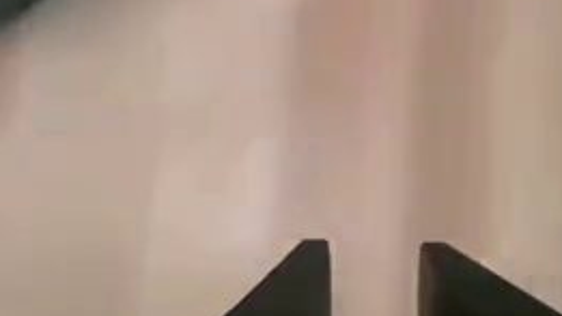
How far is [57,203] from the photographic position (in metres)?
0.221

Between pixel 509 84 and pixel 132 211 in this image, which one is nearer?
pixel 132 211

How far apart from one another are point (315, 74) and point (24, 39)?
0.316 ft

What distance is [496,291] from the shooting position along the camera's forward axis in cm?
8.5

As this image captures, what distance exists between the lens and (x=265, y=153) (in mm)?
240

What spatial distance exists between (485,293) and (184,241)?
155 mm

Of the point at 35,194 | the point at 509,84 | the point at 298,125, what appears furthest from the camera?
the point at 509,84

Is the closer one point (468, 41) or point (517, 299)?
point (517, 299)

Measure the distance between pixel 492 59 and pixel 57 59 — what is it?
15.9cm

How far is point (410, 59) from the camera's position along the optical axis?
259 mm

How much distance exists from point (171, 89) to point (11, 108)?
0.050 meters

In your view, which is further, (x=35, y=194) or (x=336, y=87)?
(x=336, y=87)

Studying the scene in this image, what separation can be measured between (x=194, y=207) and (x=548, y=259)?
0.442ft

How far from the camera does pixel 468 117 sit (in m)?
0.262

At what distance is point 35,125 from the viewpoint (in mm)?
222

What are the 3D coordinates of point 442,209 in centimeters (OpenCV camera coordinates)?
(5.9, 1.9, 25.4)

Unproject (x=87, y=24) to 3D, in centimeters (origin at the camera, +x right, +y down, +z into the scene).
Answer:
(-6.3, -4.3, 23.0)

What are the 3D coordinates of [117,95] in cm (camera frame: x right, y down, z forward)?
(-5.3, -2.0, 23.0)

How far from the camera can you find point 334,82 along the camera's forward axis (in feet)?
0.820

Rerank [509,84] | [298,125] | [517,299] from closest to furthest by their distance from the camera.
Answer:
[517,299] < [298,125] < [509,84]

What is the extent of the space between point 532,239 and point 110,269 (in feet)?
0.504

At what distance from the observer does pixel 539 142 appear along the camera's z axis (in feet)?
0.881

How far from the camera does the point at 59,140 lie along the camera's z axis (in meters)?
0.223
